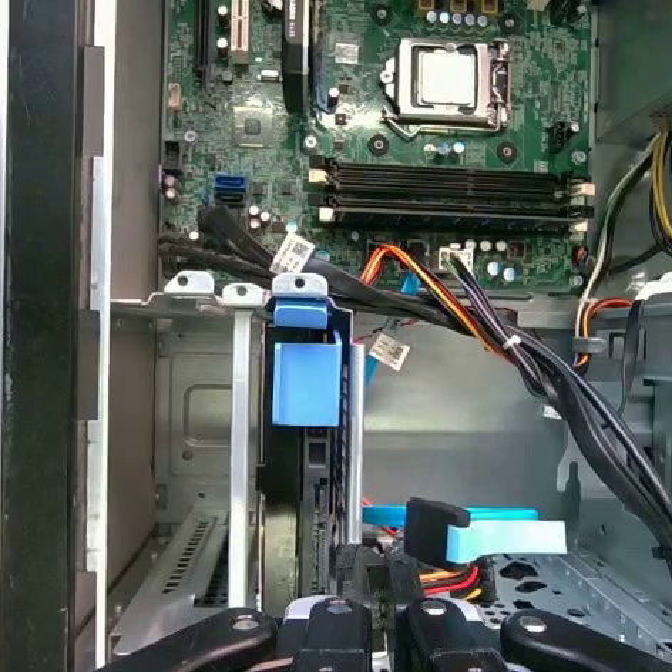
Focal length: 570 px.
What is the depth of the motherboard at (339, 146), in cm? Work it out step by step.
Physical span ≈ 24.4 cm
Edge pixels: (163, 146), (588, 146)
Apparent span = 588 − 163 = 425 px
Distance = focal length × physical span ÷ apparent span = 570 × 24.4 ÷ 425 = 32.7 cm
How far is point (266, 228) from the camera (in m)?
0.314
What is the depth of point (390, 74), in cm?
31.8
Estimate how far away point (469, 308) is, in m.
0.277
